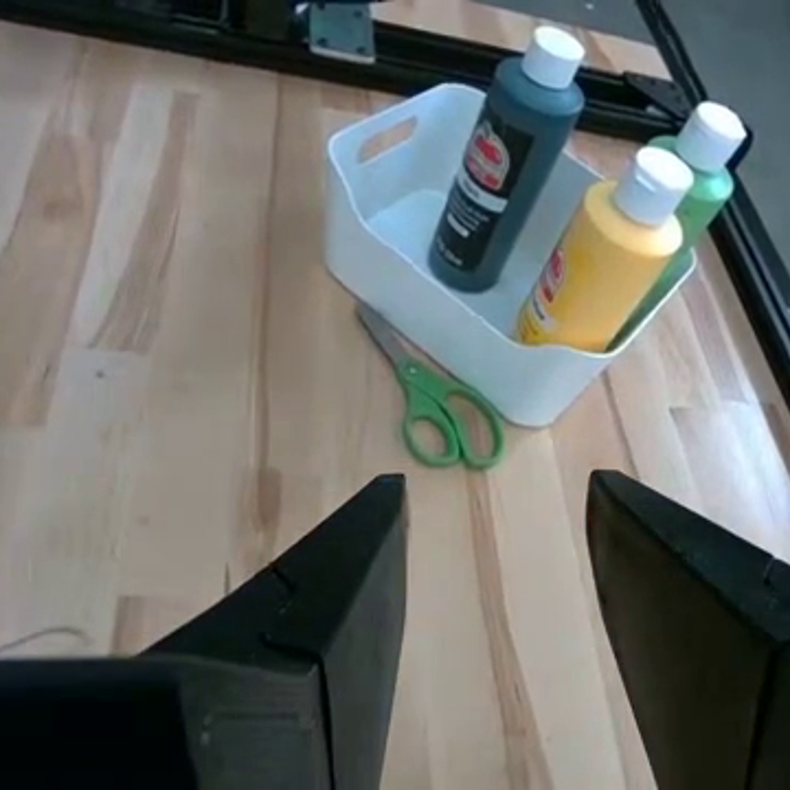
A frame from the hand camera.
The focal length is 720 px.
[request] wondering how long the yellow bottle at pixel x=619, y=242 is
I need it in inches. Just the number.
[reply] 4.0
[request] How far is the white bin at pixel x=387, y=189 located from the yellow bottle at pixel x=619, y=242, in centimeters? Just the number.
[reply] 20.7
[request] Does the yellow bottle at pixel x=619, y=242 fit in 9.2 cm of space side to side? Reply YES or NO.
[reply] YES
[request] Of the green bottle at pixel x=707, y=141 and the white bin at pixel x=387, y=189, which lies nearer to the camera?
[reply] green bottle
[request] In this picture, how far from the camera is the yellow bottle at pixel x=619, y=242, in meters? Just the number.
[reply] 0.308
